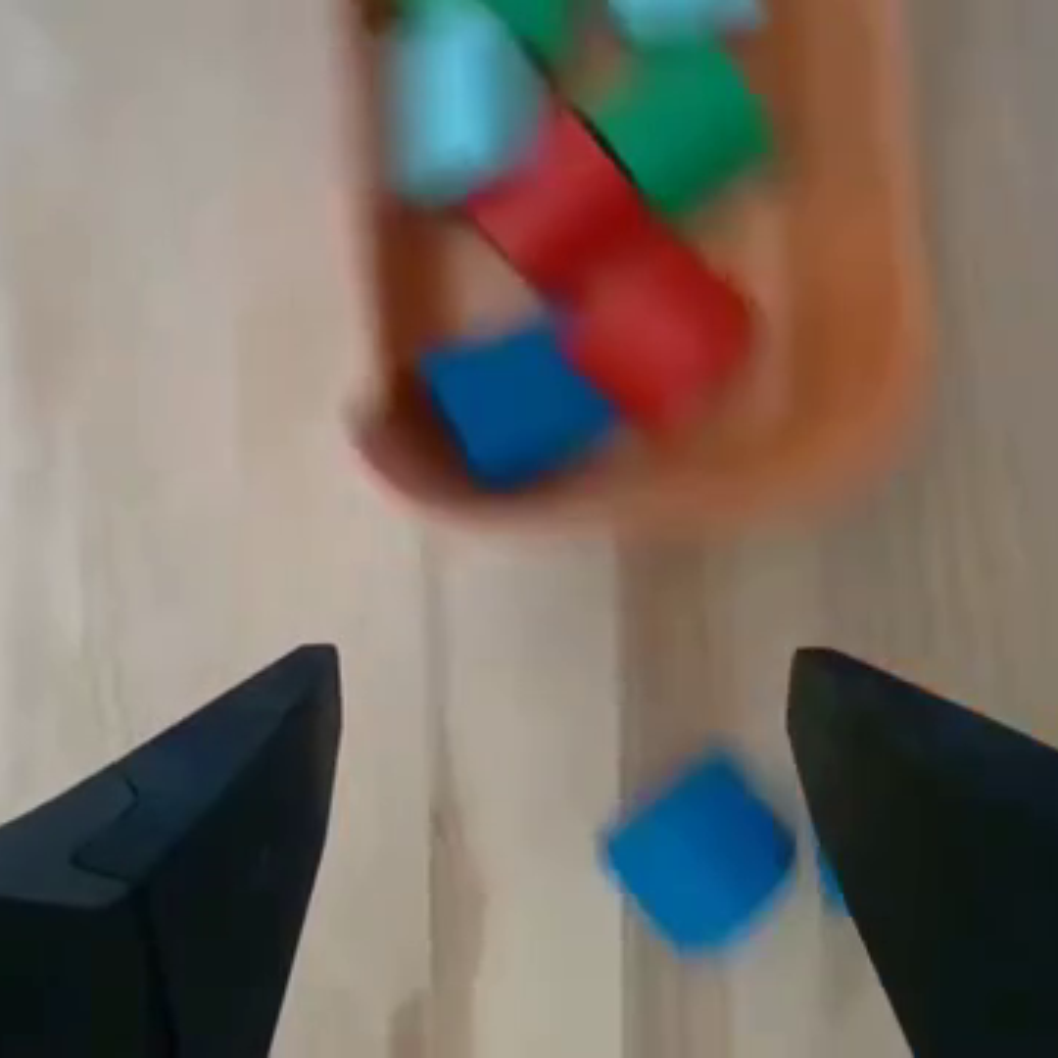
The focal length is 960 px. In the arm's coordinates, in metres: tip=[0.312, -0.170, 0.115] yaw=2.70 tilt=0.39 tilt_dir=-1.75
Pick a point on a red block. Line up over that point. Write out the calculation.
Red block: pixel (568, 210)
Where the gripper would land: (572, 633)
Error right in the picture ≈ 0.000 m
Error up in the picture ≈ 0.094 m
Picture right, in the arm's axes = (cos(yaw), sin(yaw)) = (cos(2.70), sin(2.70)) = (-0.904, 0.427)
Picture up, in the arm's axes = (-sin(yaw), cos(yaw)) = (-0.427, -0.904)
Move = error right · picture right + error up · picture up = 0.000 · (-0.904, 0.427) + 0.094 · (-0.427, -0.904) = (-0.040, -0.085) m
New position = tip + move = (0.312, -0.170) + (-0.040, -0.085) = (0.272, -0.255) m
Distance to move = √((-0.040)² + (-0.085)²) = 0.094 m
Lined up before moving (within 0.02 m)? 0.094 ≥ 0.02, so no
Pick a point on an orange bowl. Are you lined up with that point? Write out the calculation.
Orange bowl: pixel (809, 236)
Where the gripper would land: (572, 633)
Error right in the picture ≈ 0.055 m
Error up in the picture ≈ 0.092 m
Picture right, in the arm's axes = (cos(yaw), sin(yaw)) = (cos(2.70), sin(2.70)) = (-0.904, 0.427)
Picture up, in the arm's axes = (-sin(yaw), cos(yaw)) = (-0.427, -0.904)
Move = error right · picture right + error up · picture up = 0.055 · (-0.904, 0.427) + 0.092 · (-0.427, -0.904) = (-0.089, -0.060) m
New position = tip + move = (0.312, -0.170) + (-0.089, -0.060) = (0.223, -0.230) m
Distance to move = √((-0.089)² + (-0.060)²) = 0.107 m
Lined up (within 0.02 m)? 0.107 ≥ 0.02, so no
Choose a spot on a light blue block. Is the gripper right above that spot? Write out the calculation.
Light blue block: pixel (462, 77)
Where the gripper would land: (572, 633)
Error right in the picture ≈ -0.023 m
Error up in the picture ≈ 0.124 m
Picture right, in the arm's axes = (cos(yaw), sin(yaw)) = (cos(2.70), sin(2.70)) = (-0.904, 0.427)
Picture up, in the arm's axes = (-sin(yaw), cos(yaw)) = (-0.427, -0.904)
Move = error right · picture right + error up · picture up = -0.023 · (-0.904, 0.427) + 0.124 · (-0.427, -0.904) = (-0.032, -0.122) m
New position = tip + move = (0.312, -0.170) + (-0.032, -0.122) = (0.280, -0.292) m
Distance to move = √((-0.032)² + (-0.122)²) = 0.126 m
Lined up (within 0.02 m)? 0.126 ≥ 0.02, so no
